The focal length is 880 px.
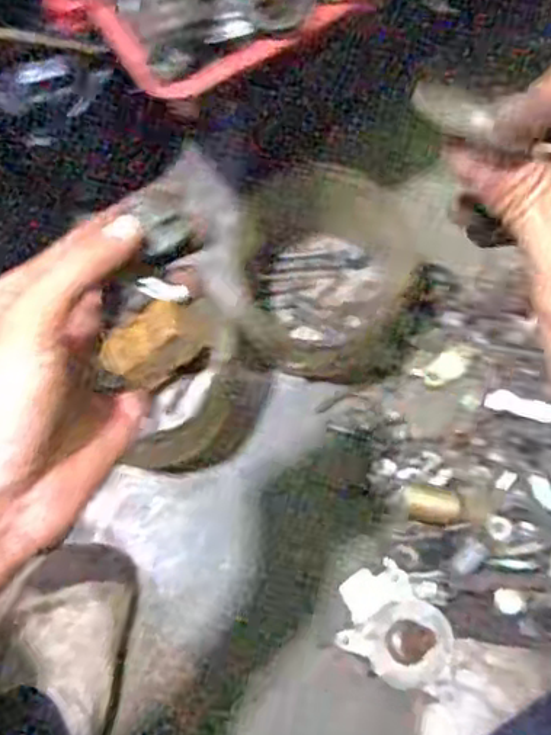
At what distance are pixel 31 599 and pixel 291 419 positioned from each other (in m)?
0.247

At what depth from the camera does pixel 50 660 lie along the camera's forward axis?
67.9 centimetres

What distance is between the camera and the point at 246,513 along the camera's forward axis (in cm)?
74.4

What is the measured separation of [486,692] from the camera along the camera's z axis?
677mm

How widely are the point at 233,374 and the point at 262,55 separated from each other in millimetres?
303

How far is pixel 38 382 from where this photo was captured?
0.310m

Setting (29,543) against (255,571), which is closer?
(29,543)

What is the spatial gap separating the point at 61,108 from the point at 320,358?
0.296m

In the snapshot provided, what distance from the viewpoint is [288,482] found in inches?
29.39

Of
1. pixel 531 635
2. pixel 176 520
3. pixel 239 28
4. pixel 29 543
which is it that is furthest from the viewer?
pixel 176 520

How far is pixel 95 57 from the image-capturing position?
2.104ft

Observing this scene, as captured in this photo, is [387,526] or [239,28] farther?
[387,526]

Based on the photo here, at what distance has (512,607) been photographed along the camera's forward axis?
0.682 meters

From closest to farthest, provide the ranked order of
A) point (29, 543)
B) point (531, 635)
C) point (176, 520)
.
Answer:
1. point (29, 543)
2. point (531, 635)
3. point (176, 520)

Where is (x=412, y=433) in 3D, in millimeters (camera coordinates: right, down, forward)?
(113, 53, 752)

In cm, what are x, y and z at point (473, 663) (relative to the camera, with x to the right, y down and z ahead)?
(14.3, 21.2, 68.0)

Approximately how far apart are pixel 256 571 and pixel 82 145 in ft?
1.205

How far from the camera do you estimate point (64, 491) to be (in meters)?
0.333

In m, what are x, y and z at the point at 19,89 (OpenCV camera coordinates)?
(-0.190, -0.205, 0.627)

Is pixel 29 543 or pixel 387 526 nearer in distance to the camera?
pixel 29 543

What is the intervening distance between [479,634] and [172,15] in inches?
19.33

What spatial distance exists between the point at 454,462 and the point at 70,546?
0.313 m

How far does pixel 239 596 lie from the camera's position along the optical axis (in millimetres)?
733
